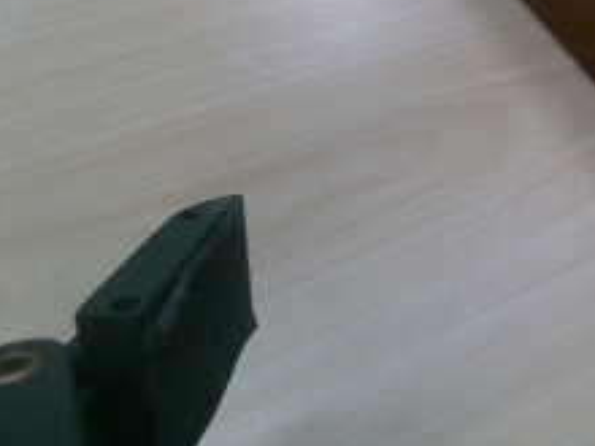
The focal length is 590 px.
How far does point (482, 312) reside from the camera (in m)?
0.16

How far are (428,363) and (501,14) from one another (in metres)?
0.15

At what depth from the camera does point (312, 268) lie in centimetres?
17.5

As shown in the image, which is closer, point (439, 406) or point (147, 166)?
point (439, 406)

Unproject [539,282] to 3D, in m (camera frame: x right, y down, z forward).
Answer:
(0.072, 0.018, 0.166)

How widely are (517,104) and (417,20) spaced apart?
5.6 cm

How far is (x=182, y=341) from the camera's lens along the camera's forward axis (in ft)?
0.25

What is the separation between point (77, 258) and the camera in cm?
18.3

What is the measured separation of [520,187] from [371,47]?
80 mm

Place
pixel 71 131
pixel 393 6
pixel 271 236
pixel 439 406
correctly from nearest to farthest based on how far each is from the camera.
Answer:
pixel 439 406 → pixel 271 236 → pixel 71 131 → pixel 393 6

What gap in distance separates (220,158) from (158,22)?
72mm

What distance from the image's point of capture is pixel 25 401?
63 millimetres

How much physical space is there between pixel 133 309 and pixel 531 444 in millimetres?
118

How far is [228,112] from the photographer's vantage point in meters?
0.21

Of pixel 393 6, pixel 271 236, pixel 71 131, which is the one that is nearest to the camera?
pixel 271 236

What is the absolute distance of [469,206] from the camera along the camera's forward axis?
0.18 meters

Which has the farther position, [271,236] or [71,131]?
[71,131]

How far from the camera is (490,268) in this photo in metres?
0.17

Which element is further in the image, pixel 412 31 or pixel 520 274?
pixel 412 31

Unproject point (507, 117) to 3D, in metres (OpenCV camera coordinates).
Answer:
(0.074, -0.037, 0.199)

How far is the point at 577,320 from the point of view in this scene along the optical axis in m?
0.16

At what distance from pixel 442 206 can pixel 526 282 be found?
0.115 feet

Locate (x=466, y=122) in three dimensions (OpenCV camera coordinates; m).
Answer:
(0.059, -0.035, 0.198)
